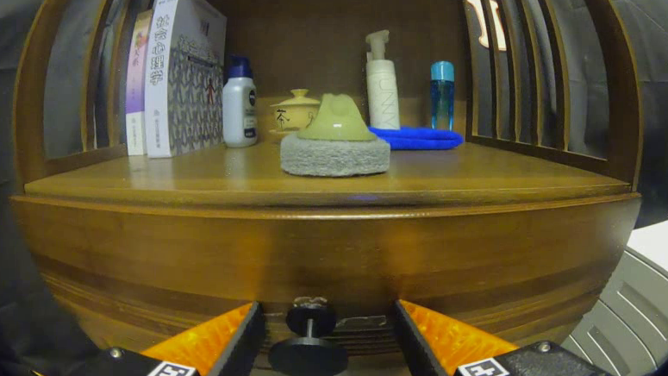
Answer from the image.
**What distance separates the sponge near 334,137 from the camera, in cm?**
17.3

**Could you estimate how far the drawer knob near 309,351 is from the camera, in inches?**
4.1

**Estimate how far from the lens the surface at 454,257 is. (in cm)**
13.8

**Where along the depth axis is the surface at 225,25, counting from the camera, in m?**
0.369

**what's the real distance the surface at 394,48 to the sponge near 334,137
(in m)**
0.369

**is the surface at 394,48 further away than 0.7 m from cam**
no

